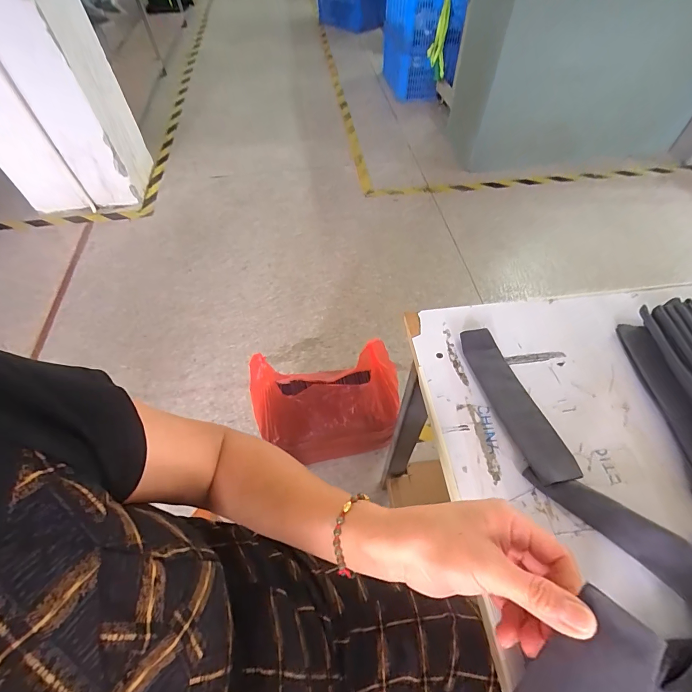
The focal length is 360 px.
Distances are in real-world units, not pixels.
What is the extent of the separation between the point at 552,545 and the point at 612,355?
28.8cm

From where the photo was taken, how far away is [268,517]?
0.32m

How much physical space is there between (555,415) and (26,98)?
2218mm

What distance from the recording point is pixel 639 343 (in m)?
0.43

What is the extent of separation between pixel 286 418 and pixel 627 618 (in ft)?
2.69

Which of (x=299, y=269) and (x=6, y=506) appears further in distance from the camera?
(x=299, y=269)

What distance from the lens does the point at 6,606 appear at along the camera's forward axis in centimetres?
15.3

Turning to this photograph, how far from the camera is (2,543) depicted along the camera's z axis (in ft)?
0.53

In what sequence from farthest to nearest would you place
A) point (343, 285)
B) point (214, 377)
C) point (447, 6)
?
1. point (447, 6)
2. point (343, 285)
3. point (214, 377)

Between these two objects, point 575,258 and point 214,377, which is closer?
point 214,377

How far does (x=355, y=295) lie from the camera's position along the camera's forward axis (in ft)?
5.01

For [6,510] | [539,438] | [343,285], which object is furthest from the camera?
[343,285]

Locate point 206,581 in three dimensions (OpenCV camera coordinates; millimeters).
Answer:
(-93, 156, 240)

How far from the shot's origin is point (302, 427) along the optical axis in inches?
38.51

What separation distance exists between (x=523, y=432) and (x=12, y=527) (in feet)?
1.30

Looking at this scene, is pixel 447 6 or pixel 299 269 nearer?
pixel 299 269

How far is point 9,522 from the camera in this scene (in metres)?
0.17

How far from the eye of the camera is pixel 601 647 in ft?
0.67

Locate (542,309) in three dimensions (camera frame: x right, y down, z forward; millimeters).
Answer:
(256, -47, 471)

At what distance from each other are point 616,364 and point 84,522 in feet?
1.69

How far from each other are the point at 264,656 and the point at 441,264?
5.558 ft

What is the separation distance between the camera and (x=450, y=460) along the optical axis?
369 millimetres

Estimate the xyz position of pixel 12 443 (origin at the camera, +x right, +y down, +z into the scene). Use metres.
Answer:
(-0.169, 0.049, 0.183)
